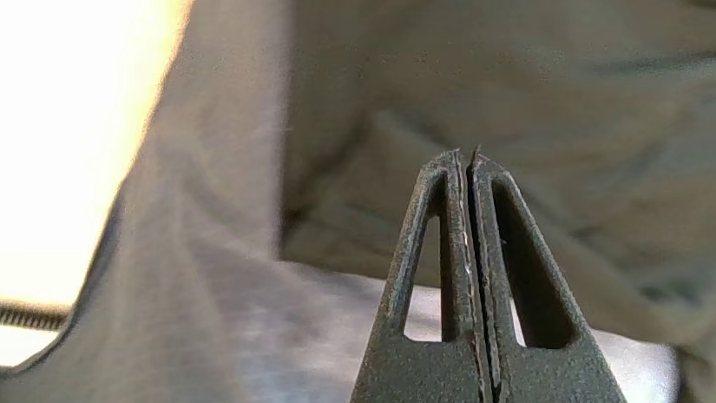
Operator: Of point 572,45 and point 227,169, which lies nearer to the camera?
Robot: point 572,45
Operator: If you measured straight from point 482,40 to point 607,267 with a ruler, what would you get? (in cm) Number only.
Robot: 9.3
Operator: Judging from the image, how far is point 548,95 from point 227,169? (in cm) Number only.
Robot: 12.8
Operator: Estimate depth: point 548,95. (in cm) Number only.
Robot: 19.7
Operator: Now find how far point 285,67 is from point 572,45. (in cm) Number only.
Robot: 10.6
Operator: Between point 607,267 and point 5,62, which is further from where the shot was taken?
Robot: point 5,62
